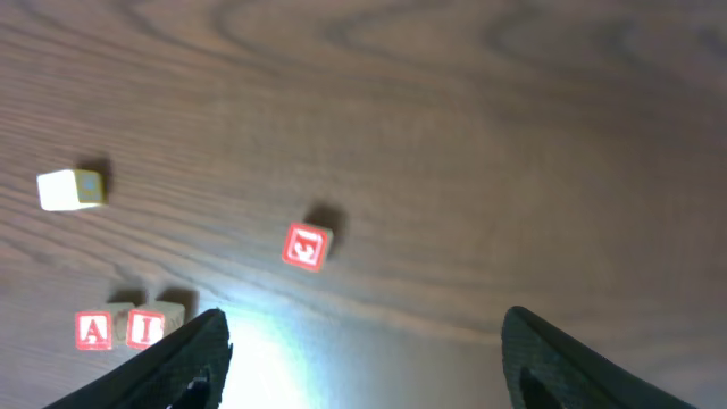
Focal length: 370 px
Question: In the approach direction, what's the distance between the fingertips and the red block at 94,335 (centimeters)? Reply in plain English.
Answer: The axial distance from the jaws to the red block at 94,335 is 15.2cm.

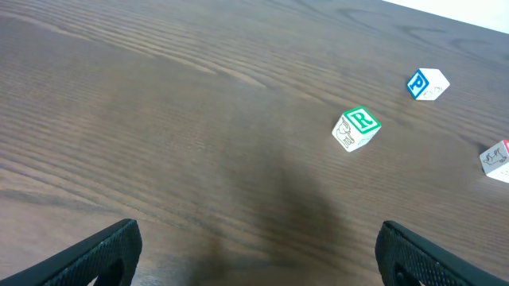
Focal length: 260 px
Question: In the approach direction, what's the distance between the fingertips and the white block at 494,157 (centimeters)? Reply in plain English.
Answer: The axial distance from the jaws to the white block at 494,157 is 16.7cm.

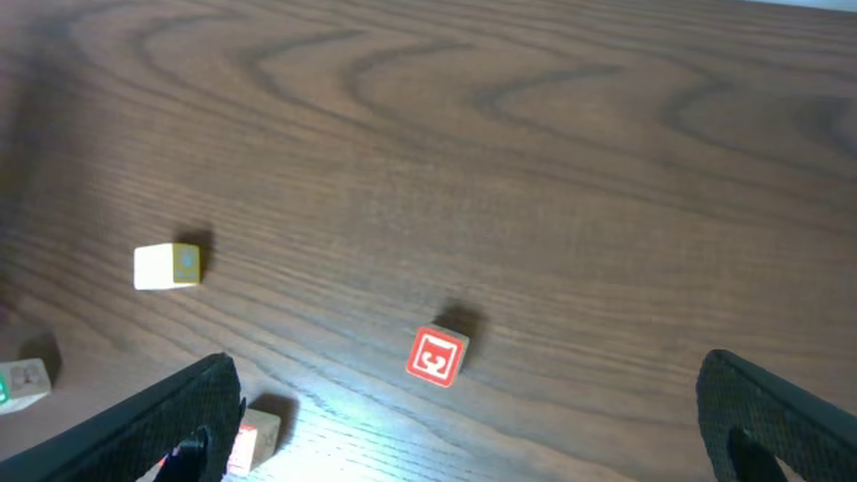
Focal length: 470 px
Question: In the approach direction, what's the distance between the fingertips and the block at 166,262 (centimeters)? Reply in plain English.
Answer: The axial distance from the jaws to the block at 166,262 is 21.8cm.

